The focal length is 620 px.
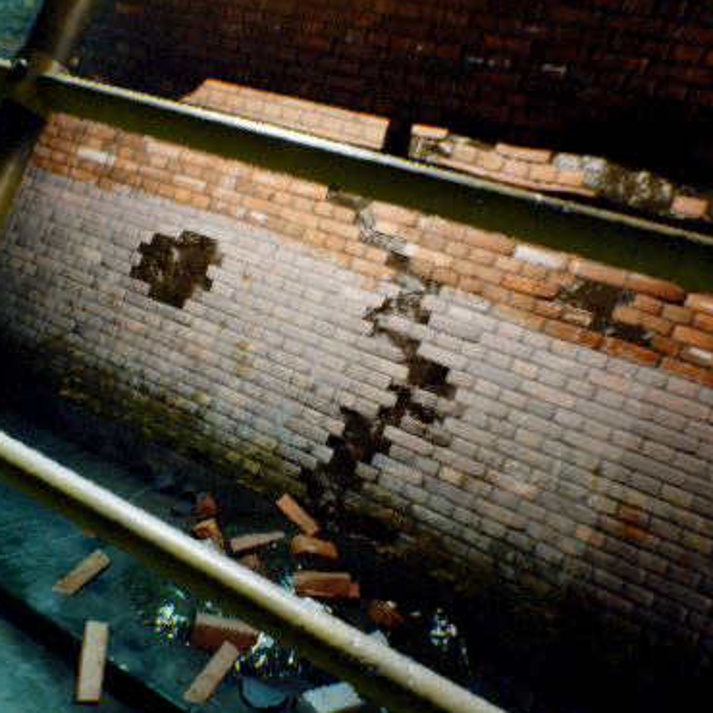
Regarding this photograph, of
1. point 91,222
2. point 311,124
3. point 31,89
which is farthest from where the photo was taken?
point 91,222

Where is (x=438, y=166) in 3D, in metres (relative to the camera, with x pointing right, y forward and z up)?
(0.49, 3.95, 1.18)

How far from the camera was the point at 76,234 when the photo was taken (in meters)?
4.64

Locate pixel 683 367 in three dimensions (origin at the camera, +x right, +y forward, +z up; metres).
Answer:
(1.74, 3.51, -0.06)

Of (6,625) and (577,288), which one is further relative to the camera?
(577,288)

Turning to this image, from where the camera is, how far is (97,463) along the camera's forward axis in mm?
3988

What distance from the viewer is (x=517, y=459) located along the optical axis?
364cm

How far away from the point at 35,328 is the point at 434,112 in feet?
10.9

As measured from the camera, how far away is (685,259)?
570 millimetres

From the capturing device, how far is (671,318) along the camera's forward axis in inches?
140

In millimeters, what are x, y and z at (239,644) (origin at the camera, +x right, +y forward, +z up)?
(-552, 2821, -1350)

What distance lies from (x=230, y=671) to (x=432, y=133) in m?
3.23

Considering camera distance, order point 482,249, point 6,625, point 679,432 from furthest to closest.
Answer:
point 482,249 → point 679,432 → point 6,625

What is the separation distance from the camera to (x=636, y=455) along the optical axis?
3.50 m

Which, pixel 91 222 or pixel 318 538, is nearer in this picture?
pixel 318 538

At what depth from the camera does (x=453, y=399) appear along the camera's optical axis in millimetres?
3726

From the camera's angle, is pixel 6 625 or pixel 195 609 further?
pixel 195 609

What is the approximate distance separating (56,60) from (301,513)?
3.23 m

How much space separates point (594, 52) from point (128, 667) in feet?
12.7

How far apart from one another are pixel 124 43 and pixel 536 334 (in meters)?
3.75

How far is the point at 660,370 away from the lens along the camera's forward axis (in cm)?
354

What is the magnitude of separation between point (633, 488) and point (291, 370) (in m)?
2.09

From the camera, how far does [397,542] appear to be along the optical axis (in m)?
3.67
